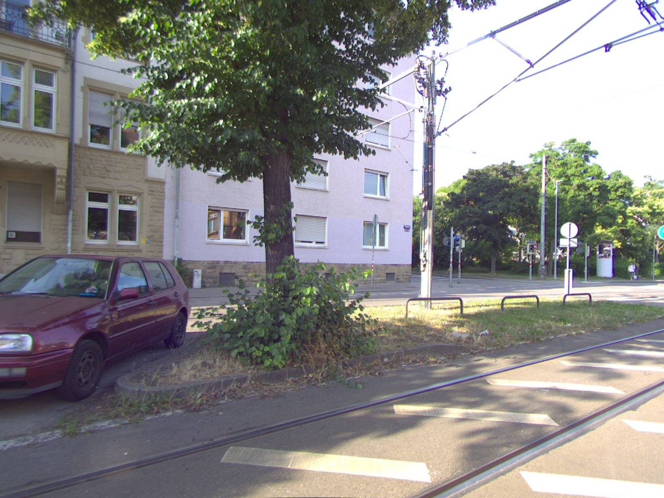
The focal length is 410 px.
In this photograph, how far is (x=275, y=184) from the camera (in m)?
5.61

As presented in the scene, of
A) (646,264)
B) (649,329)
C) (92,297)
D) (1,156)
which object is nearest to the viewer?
(92,297)

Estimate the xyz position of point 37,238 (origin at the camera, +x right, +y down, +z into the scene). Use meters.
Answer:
(-10.39, -0.37, 13.99)

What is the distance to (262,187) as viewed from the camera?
5.60m

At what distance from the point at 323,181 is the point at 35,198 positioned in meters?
12.8

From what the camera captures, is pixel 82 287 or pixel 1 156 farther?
pixel 1 156

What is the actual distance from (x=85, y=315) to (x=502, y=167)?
43.0 m

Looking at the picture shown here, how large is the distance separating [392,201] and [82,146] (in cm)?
1628

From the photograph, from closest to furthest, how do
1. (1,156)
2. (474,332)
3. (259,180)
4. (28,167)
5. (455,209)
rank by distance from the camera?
(259,180) < (474,332) < (1,156) < (28,167) < (455,209)

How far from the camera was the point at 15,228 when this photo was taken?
13641 mm

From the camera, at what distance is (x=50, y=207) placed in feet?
46.1

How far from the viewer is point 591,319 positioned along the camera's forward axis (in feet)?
32.0

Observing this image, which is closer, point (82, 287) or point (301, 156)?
point (82, 287)

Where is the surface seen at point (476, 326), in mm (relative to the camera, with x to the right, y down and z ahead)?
(2784, 1445, 8019)

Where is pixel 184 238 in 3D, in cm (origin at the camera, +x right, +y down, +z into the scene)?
(-628, -42, 1705)

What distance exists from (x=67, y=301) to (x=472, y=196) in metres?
44.1

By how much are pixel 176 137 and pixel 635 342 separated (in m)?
8.54

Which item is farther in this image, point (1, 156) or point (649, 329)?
point (1, 156)

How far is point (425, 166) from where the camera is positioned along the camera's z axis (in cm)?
1190

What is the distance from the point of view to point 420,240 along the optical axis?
11957mm

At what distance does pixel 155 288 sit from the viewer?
18.9ft

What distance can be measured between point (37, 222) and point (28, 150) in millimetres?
2507

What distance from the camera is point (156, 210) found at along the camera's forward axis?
16.3 meters
